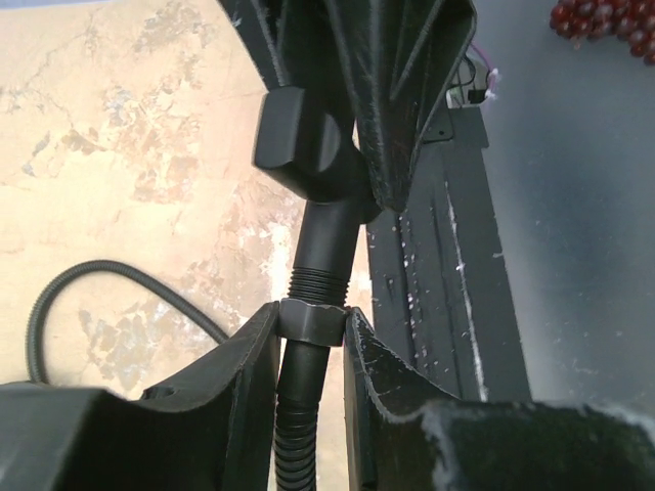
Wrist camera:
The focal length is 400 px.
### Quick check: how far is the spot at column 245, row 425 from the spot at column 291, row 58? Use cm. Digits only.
11.3

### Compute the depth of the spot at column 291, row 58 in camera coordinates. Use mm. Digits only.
134

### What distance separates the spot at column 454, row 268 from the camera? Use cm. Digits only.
44.5

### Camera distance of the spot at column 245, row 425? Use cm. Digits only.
8.0

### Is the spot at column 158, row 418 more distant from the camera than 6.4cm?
No.

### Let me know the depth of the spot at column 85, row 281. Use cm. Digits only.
47.1

